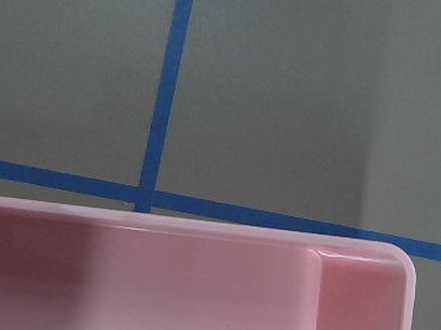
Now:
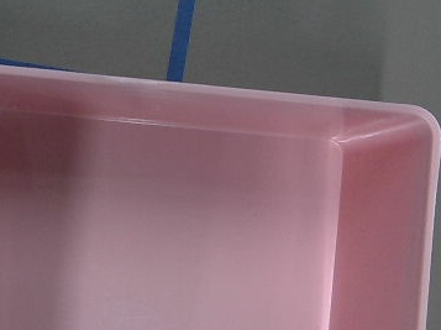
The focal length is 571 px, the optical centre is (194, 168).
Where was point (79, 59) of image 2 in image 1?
[50, 158]
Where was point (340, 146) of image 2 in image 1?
[319, 256]
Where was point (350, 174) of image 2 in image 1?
[328, 288]
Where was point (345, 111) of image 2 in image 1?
[316, 244]
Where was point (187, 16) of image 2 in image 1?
[163, 116]
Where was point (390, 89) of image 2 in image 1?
[373, 196]
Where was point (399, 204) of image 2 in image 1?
out of view
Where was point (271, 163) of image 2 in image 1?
[246, 272]
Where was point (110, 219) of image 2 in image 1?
[75, 326]
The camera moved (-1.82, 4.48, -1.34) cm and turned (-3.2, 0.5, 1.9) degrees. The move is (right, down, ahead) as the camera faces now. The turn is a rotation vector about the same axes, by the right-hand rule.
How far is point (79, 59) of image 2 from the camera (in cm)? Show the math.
Same point in image 1: (50, 158)
Lens distortion: small
Without the rotation = (50, 158) rotated by (3.2, -0.5, -1.9) degrees = (44, 131)
Disparity in y = 131 - 59 = 72 px
Pixels from centre = 131 - 168 = -37 px
Depth = (focal length * move down - pixels from centre * move ahead) / disparity = (571 * 4.48 - (-37) * (-1.34)) / 72 = (2558.08 - 49.58) / 72 = 2508.5 / 72 = 34.8 cm
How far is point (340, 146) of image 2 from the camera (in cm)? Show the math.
Same point in image 1: (319, 256)
Lens distortion: small
Without the rotation = (319, 256) rotated by (3.2, -0.5, -1.9) degrees = (315, 219)
Disparity in y = 219 - 146 = 73 px
Pixels from centre = 219 - 168 = 51 px
Depth = (focal length * move down - pixels from centre * move ahead) / disparity = (571 * 4.48 - 51 * (-1.34)) / 73 = (2558.08 - (-68.34)) / 73 = 2626.42 / 73 = 36.0 cm
